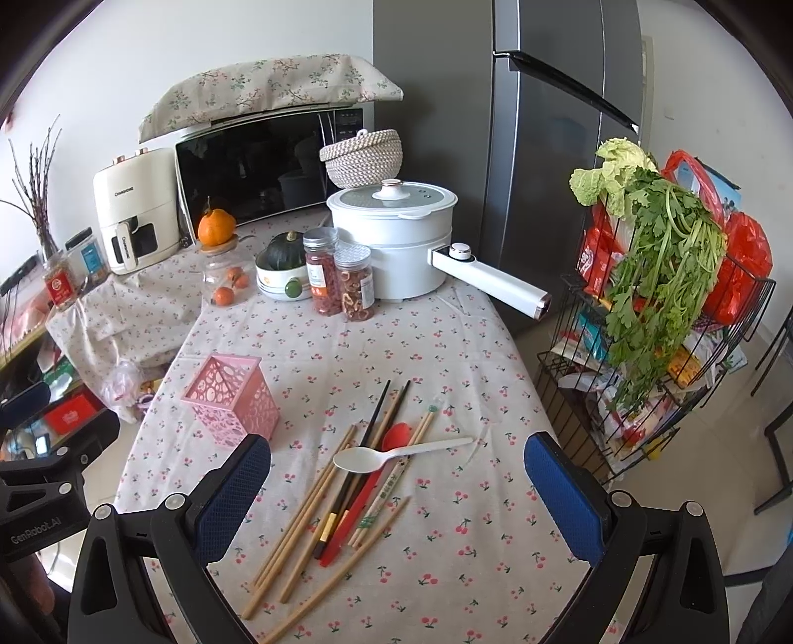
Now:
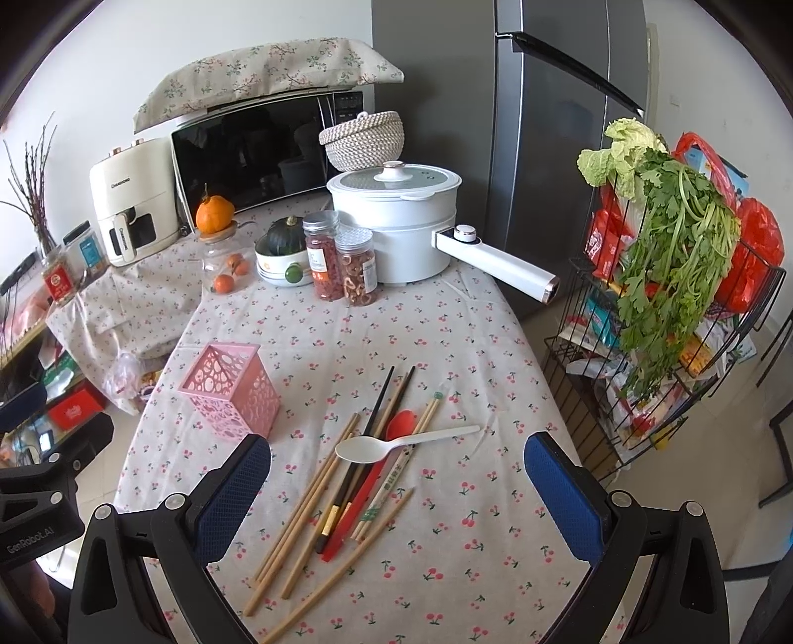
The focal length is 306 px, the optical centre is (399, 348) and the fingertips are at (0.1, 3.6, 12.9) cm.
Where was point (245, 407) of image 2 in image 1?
[246, 418]
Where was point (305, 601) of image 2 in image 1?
[303, 605]
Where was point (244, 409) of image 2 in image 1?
[245, 420]
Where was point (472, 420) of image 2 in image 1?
[465, 433]
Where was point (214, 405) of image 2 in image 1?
[216, 414]
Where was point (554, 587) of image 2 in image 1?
[546, 592]
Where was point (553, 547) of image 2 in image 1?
[545, 553]
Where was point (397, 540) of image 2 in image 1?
[393, 547]
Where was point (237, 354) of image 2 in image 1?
[239, 366]
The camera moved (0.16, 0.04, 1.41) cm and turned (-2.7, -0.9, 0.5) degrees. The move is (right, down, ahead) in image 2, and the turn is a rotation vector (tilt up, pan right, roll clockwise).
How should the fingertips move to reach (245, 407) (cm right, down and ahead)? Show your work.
Same point in image 1: (246, 418)
Lens distortion: too large to triangulate
Depth ≈ 28.4 cm
Right of the camera ≈ -15.9 cm
Down from the camera ≈ 6.1 cm
Offset = (right, down, depth) - fingertips = (-15.9, 6.1, 28.4) - (0.1, 3.6, 12.9) = (-16.0, 2.5, 15.5) cm
Would closing now pinch that exact spot? no
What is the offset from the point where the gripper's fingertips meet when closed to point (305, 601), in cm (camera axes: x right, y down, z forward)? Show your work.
Same point in image 1: (303, 605)
Lens distortion: too large to triangulate
Depth ≈ 19.5 cm
Right of the camera ≈ -8.5 cm
Down from the camera ≈ 22.8 cm
Offset = (right, down, depth) - fingertips = (-8.5, 22.8, 19.5) - (0.1, 3.6, 12.9) = (-8.6, 19.2, 6.6) cm
Would closing now pinch that exact spot? no
